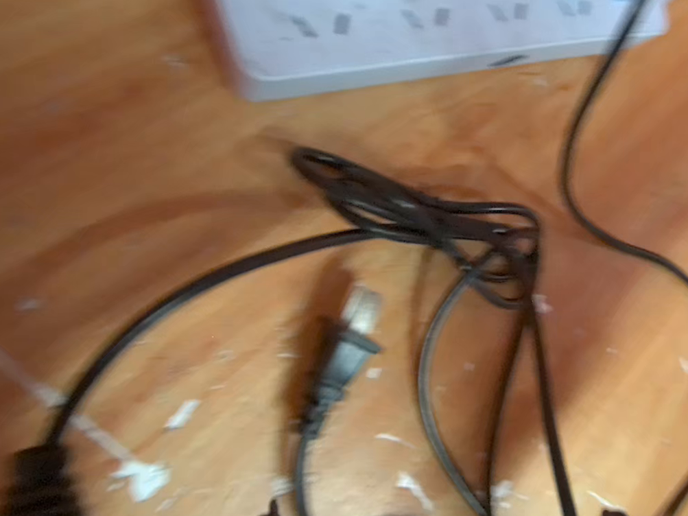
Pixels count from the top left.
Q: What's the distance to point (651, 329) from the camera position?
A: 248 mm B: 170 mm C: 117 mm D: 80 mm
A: A: 248 mm
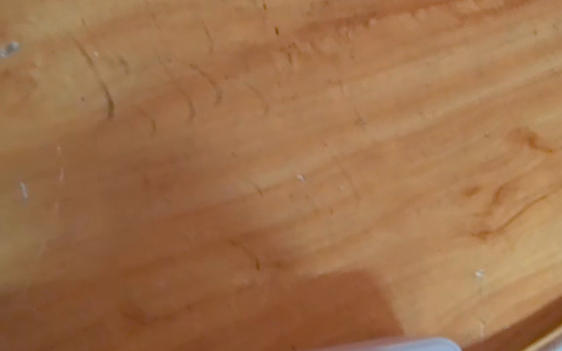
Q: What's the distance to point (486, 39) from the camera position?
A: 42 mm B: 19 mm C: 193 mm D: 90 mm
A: C: 193 mm
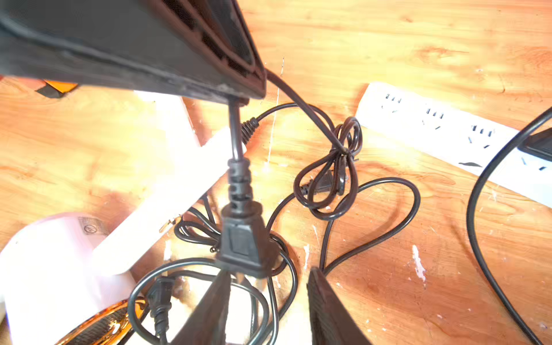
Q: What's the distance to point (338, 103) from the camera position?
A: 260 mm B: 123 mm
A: A: 260 mm
